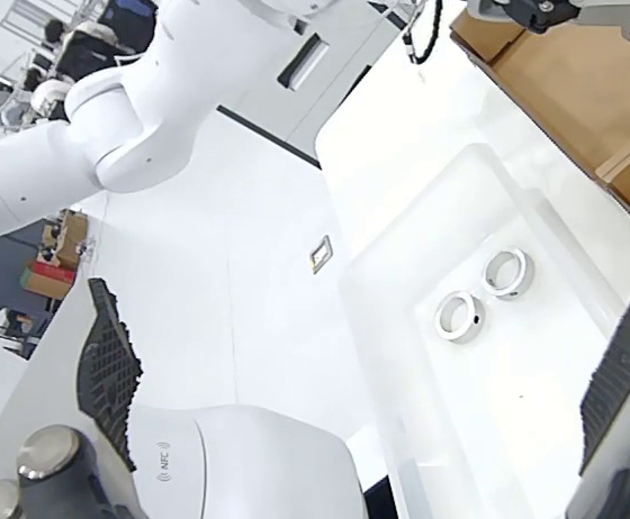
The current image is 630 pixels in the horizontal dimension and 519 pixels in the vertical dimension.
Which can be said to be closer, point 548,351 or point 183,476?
point 548,351

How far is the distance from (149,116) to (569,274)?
383 mm

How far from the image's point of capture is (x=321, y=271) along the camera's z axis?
2.175 m

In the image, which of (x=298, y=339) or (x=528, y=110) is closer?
(x=528, y=110)

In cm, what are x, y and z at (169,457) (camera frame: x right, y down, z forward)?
(-13.4, 17.9, 50.7)

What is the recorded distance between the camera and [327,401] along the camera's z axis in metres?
1.850

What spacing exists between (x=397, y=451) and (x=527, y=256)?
0.670ft

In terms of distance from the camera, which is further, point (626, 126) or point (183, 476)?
point (183, 476)

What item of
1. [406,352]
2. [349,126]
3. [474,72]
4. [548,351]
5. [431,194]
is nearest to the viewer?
[548,351]

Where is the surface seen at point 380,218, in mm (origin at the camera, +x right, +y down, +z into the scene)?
(77, -53, 719)

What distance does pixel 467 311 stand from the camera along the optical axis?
50.7 cm

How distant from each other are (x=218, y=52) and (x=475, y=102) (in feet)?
1.055

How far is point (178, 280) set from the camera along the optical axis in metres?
3.543

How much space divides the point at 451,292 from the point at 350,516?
0.831 ft

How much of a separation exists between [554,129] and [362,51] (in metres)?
0.787

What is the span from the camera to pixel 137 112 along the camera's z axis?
0.486 metres

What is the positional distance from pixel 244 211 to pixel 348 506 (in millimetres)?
2596

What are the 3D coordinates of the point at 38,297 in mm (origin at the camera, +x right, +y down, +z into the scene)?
(-2413, 331, 5001)

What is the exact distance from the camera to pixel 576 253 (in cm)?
43.7

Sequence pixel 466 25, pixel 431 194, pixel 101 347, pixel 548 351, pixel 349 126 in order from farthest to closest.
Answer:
pixel 349 126 → pixel 466 25 → pixel 431 194 → pixel 548 351 → pixel 101 347

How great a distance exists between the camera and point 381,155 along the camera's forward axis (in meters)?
0.766

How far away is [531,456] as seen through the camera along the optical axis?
1.330 feet

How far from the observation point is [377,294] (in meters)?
0.545
